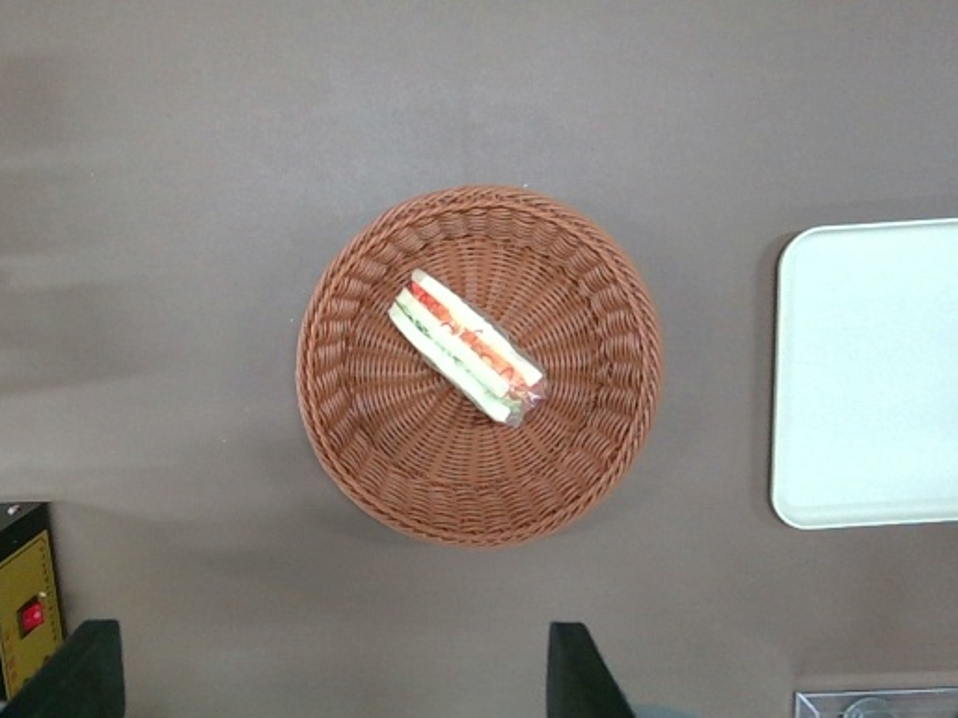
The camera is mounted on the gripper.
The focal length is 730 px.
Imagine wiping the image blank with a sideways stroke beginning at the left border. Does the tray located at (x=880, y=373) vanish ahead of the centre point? no
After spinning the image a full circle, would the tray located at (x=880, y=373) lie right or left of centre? right
